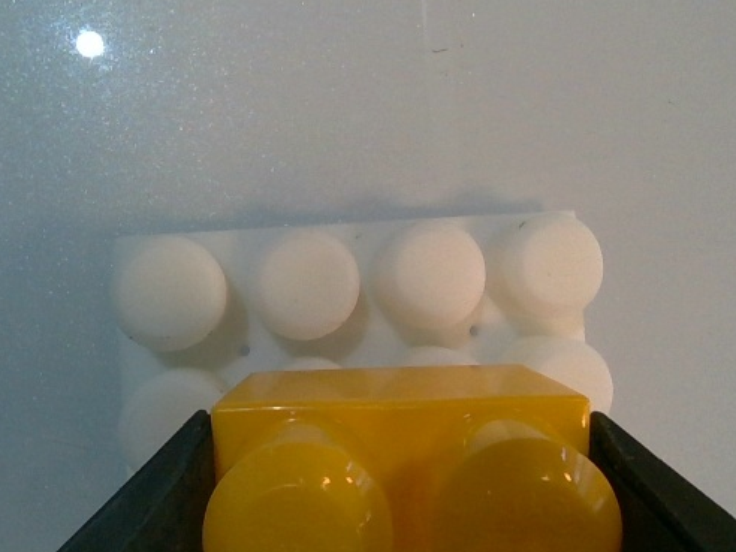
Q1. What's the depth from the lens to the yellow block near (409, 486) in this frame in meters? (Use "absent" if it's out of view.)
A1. 0.088 meters

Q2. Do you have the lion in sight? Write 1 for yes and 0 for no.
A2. 0

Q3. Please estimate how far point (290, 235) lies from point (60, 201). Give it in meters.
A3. 0.067 meters

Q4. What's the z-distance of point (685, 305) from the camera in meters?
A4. 0.180 meters

